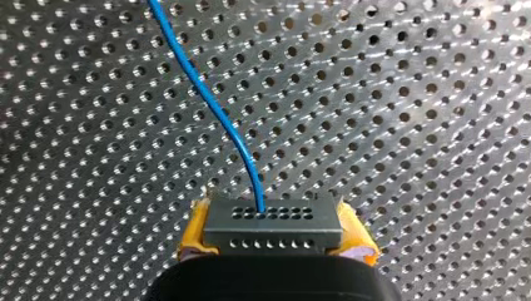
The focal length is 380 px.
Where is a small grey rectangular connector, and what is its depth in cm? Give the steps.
Position in the image: (297, 226)
Edge pixels: (206, 223), (341, 228)
Size in the image = sqrt((341 - 206)^2 + (228 - 223)^2) = 135 px
Physical size ≈ 4.0 cm
Depth = focal length * physical size / size in the image = 380 * 4.0 / 135 = 11.3 cm
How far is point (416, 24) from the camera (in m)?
0.27
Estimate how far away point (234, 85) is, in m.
0.29
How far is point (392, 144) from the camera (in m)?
0.30
